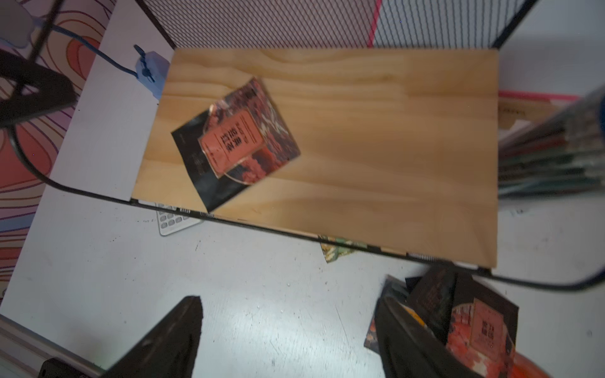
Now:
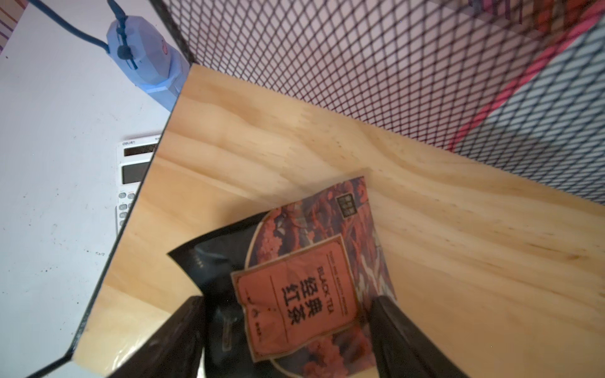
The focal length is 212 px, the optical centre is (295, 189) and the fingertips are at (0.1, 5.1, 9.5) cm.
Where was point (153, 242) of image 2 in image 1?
[164, 134]
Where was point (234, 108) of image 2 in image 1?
[198, 62]
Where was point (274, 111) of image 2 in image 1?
[218, 57]
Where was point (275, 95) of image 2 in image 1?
[217, 50]
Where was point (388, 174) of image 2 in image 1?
[278, 68]
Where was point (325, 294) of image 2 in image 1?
[241, 134]
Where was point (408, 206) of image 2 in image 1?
[290, 81]
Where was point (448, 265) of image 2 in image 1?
[315, 103]
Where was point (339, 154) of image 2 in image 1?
[252, 67]
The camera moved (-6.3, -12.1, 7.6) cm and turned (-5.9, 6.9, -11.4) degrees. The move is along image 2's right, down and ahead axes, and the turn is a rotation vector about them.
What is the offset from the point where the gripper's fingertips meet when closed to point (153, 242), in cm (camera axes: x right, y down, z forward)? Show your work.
Match in image 1: (164, 134)
Lens distortion: small
Corrected for the turn = (164, 134) rotated by (5.9, -6.9, 11.4) degrees = (137, 73)
Parallax in y = 73 - 242 = -169 px
Pixels from centre = 73 - 189 = -116 px
Depth = (focal length * move down - pixels from centre * move ahead) / parallax = (212 * (-12.1) - (-116) * 7.6) / (-169) = (-2565.2 - (-881.6)) / (-169) = -1683.6 / (-169) = 10.0 cm
Right of the camera: about -6.7 cm
Down from the camera: about 2.3 cm
Offset = (right, down, depth) - fingertips = (-6.7, 2.3, 10.0) - (0.1, 5.1, 9.5) = (-6.8, -2.8, 0.5) cm
Between the fingers? no
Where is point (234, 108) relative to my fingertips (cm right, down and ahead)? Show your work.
Match in image 1: (198, 62)
Lens distortion: small, but non-square pixels can throw off triangulation
Depth by eye: about 11.5 cm
Right of the camera: about -3.3 cm
Down from the camera: about -4.1 cm
Offset = (right, down, depth) - fingertips = (-3.3, -4.1, 11.5) - (0.1, 5.1, 9.5) = (-3.4, -9.2, 2.0) cm
Between the fingers? no
